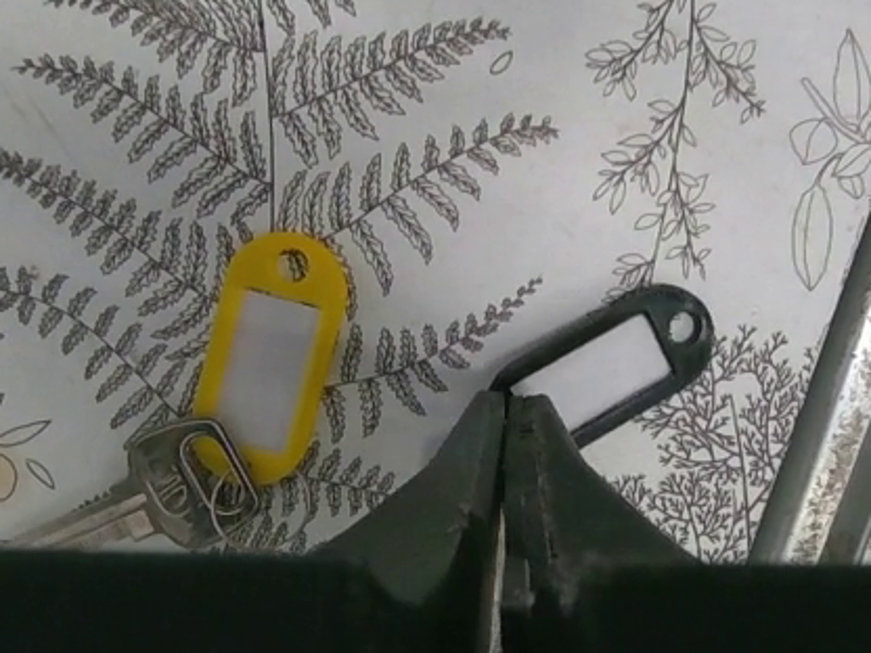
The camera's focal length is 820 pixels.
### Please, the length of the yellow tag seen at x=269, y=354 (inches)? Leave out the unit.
1.7

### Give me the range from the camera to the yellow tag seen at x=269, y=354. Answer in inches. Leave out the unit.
5.9

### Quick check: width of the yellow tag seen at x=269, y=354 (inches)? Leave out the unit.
0.8

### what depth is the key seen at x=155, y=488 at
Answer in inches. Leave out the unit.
5.9

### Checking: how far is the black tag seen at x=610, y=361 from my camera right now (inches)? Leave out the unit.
6.3

